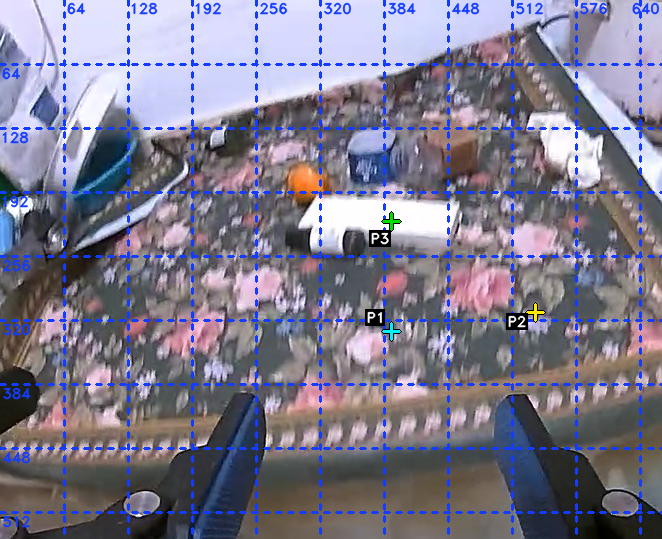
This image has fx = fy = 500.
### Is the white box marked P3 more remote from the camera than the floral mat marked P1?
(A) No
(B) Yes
B

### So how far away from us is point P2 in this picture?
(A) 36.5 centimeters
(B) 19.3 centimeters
A

